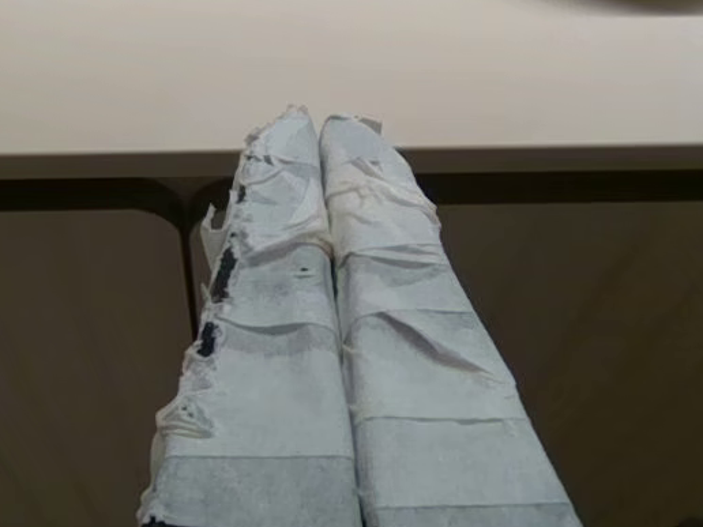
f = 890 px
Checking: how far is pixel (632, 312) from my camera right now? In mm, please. The camera is 453mm from pixel (632, 312).
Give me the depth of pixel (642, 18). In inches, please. Around 14.7in.
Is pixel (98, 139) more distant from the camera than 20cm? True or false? True.
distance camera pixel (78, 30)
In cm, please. Estimated at 33.9cm.
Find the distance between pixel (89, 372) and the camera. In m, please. It's about 0.466m away.
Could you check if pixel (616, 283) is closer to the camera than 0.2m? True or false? False.
